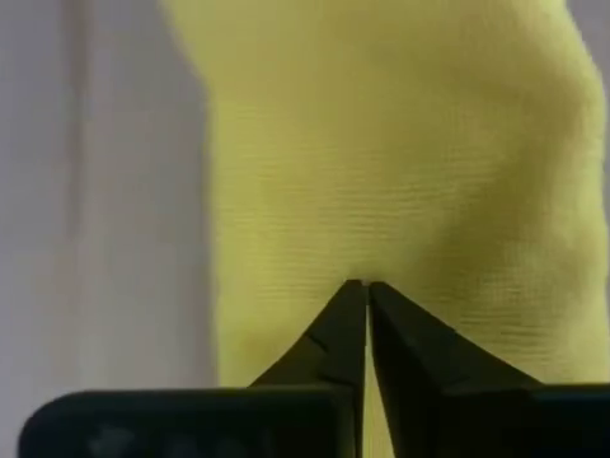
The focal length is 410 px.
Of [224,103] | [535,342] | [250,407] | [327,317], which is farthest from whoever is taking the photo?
[224,103]

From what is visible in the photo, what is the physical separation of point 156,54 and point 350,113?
0.265 ft

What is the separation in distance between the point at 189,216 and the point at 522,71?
11.3 centimetres

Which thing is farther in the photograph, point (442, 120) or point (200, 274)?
point (200, 274)

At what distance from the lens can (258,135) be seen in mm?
120

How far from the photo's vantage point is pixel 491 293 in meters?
0.104

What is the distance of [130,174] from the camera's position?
0.152 m

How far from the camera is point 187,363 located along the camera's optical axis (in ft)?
0.467

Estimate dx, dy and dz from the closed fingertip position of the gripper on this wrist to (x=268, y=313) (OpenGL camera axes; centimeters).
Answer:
(-2.9, -0.5, -0.9)

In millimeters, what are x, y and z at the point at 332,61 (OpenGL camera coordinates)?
(8, 48, -119)

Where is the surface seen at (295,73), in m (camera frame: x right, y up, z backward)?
(-0.003, 0.045, -0.119)

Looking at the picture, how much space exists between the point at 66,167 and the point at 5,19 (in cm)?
6.6

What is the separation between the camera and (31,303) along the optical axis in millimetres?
158

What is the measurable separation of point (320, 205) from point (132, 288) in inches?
3.04

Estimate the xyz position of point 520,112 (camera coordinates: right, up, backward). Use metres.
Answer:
(0.059, 0.032, -0.109)

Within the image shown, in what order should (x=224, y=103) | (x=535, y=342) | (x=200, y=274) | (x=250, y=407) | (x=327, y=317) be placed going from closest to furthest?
(x=250, y=407), (x=327, y=317), (x=535, y=342), (x=224, y=103), (x=200, y=274)

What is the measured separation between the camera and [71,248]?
0.155 meters

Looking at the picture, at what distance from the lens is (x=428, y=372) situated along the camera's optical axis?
0.204ft

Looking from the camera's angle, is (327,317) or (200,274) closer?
(327,317)

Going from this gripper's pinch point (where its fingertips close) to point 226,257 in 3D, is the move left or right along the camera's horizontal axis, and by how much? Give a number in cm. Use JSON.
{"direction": "left", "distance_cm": 4.1}

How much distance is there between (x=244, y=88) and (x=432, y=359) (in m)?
0.092

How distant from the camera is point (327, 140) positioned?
0.117 metres

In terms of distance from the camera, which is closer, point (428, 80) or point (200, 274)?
point (428, 80)

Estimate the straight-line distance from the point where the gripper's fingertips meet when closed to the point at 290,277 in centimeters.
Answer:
2.4

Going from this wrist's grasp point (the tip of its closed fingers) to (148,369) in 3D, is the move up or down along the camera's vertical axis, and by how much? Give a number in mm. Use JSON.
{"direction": "down", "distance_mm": 30}

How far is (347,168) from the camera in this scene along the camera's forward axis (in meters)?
0.116

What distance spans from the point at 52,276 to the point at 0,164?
4.9 cm
